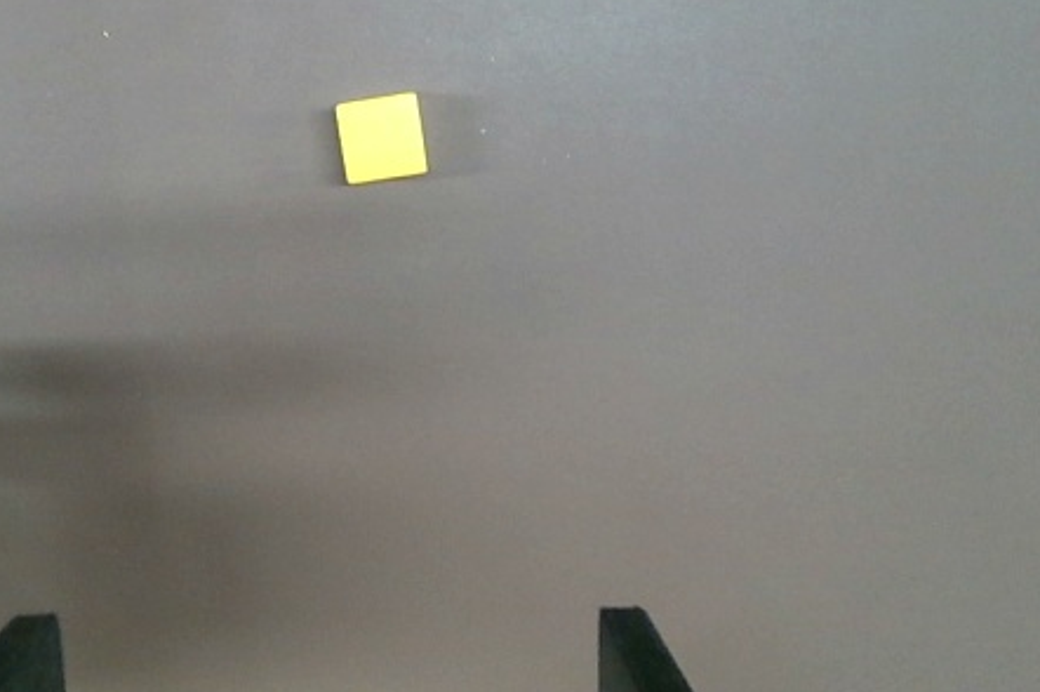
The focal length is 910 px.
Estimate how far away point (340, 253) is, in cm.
62.1
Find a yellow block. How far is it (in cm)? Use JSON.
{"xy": [382, 147], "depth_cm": 56.2}
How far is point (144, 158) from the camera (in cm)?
61.3
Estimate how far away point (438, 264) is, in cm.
61.9
